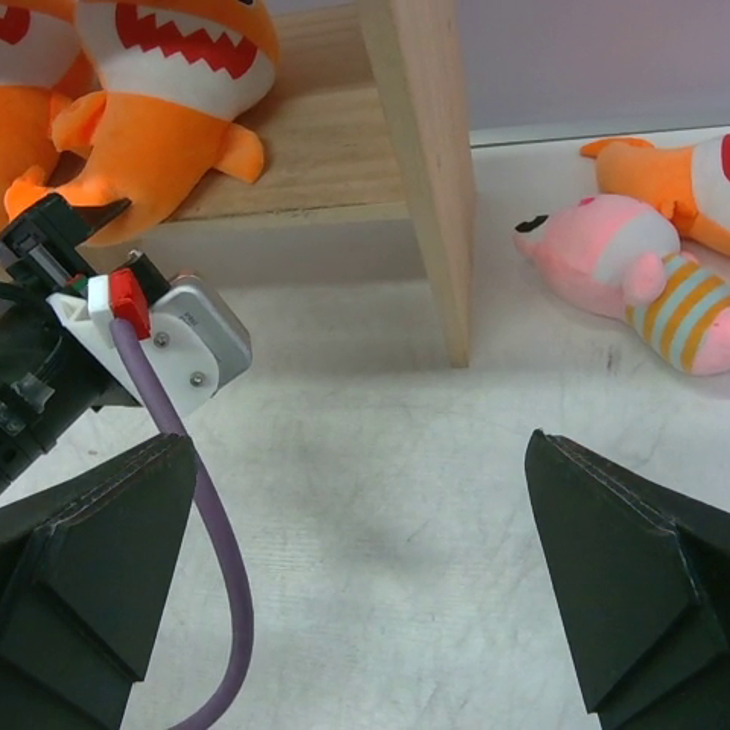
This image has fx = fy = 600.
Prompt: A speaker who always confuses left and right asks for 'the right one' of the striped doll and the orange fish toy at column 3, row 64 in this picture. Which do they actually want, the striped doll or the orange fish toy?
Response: the orange fish toy

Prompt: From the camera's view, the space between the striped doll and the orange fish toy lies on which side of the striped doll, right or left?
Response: left

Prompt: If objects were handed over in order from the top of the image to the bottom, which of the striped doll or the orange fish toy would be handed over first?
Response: the orange fish toy

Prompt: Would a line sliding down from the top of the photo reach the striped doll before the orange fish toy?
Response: no

